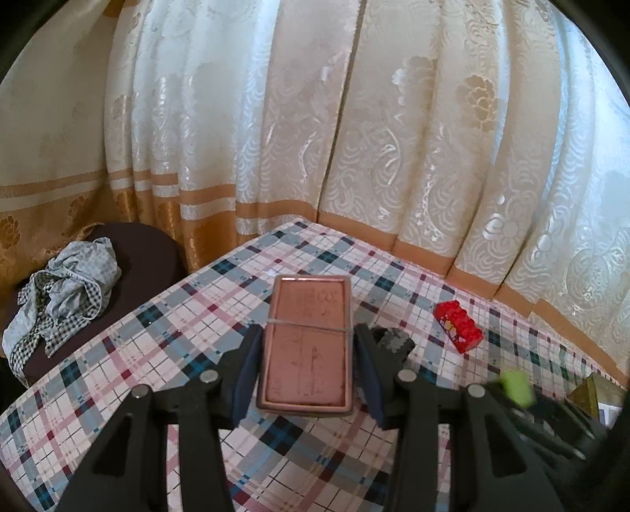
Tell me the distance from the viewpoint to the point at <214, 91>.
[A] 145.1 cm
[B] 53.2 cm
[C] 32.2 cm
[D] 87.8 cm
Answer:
[C]
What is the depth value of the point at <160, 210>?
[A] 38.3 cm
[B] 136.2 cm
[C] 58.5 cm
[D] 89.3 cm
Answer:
[C]
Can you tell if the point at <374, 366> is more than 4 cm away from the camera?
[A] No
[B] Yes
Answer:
[B]
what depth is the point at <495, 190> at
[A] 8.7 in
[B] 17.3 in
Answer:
[A]
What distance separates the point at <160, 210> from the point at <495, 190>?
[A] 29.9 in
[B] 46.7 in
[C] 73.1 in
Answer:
[A]
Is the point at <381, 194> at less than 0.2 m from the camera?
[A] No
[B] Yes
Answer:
[A]
